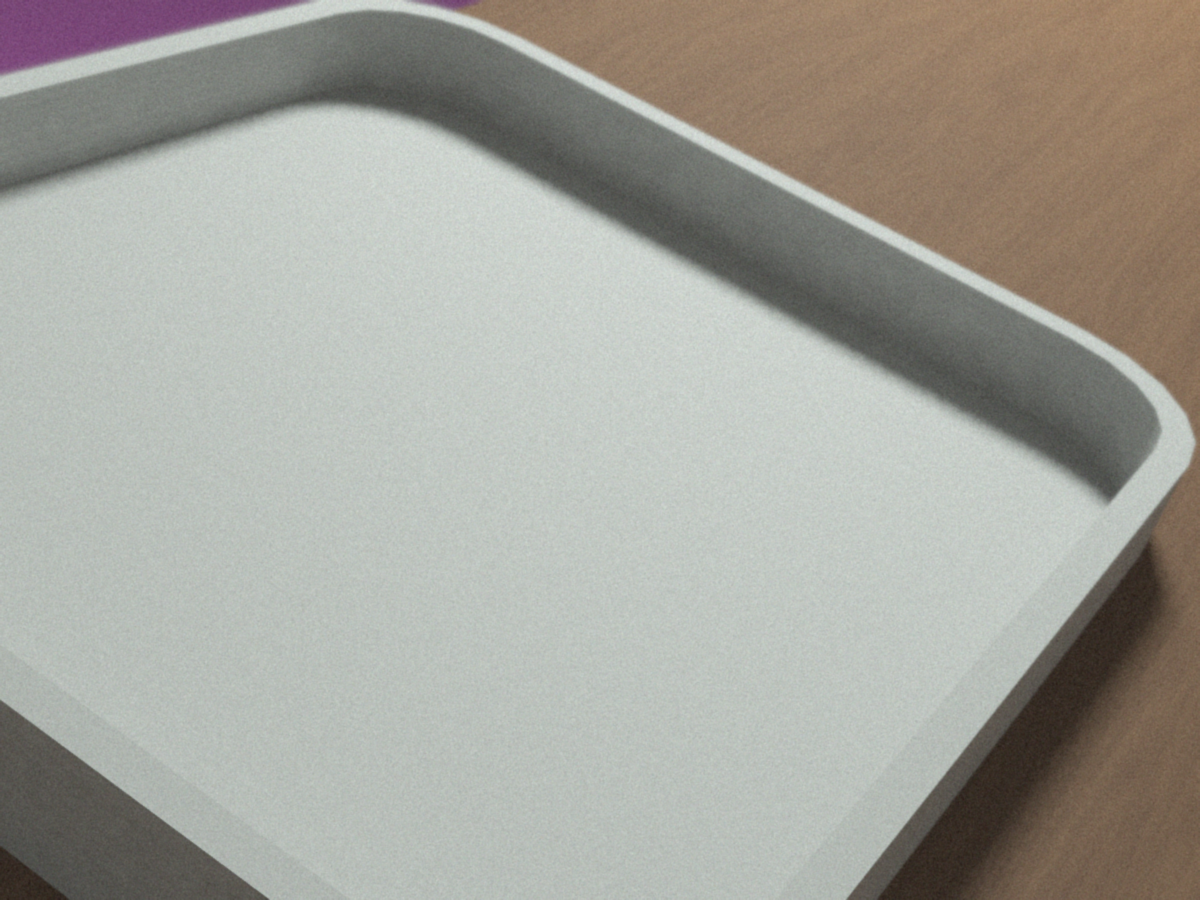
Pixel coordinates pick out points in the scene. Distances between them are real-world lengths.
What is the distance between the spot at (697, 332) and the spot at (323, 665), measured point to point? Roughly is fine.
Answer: Approximately 6 inches
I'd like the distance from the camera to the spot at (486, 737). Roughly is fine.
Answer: Approximately 12 inches
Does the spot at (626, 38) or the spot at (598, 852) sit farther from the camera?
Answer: The spot at (626, 38)
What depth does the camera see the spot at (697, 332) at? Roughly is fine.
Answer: Approximately 17 inches
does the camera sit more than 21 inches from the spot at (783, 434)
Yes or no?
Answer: No
